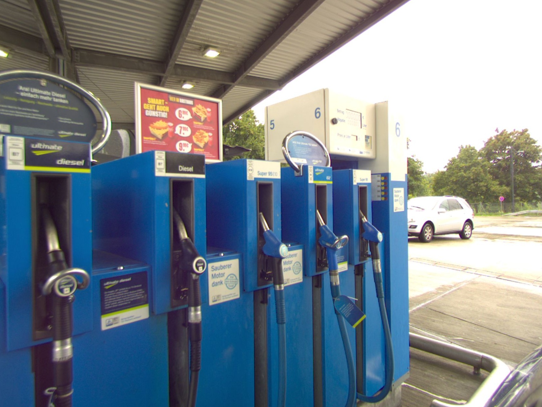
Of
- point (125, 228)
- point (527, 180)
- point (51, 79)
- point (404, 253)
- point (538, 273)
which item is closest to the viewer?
point (51, 79)

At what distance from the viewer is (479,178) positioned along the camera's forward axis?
50.8 m

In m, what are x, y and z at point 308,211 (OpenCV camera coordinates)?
(0.24, 0.05, 2.23)

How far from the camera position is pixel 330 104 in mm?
1995

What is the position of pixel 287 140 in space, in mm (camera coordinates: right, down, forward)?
(88, -335, 1883)

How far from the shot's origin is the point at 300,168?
5.40 ft

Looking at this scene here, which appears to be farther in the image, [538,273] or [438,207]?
[438,207]

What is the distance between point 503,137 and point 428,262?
52.6 m

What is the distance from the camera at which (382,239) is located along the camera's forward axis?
13715 mm

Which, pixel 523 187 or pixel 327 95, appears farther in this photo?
pixel 523 187

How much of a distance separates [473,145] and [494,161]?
3551 millimetres

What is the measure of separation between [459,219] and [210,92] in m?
15.2

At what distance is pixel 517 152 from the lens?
164 feet

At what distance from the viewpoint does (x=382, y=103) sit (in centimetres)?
227

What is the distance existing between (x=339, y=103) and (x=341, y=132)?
0.14 m

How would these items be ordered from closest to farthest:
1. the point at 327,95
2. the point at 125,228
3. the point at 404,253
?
the point at 327,95, the point at 125,228, the point at 404,253

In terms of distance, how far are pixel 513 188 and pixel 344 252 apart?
2004 inches

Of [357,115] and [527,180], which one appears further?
[527,180]

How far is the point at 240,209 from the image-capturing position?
2.02 meters

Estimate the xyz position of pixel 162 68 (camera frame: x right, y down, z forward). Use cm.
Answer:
(-46, -55, 141)

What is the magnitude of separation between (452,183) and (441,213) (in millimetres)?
43824

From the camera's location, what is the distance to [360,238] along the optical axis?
44.9 feet

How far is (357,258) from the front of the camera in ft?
30.1
